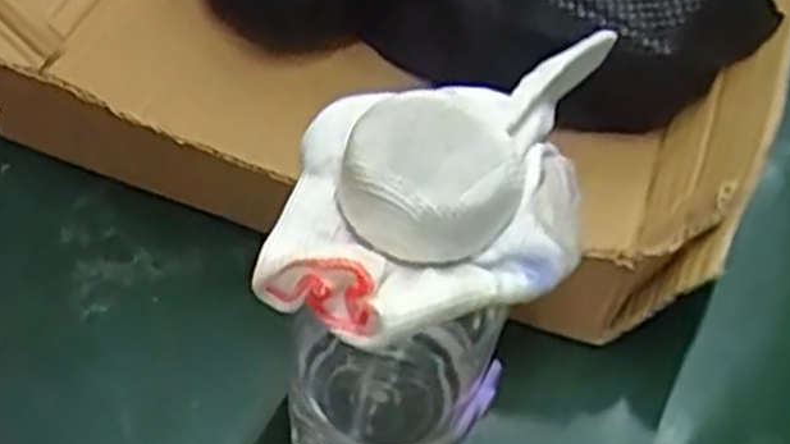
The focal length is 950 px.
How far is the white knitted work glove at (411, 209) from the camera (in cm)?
25.4
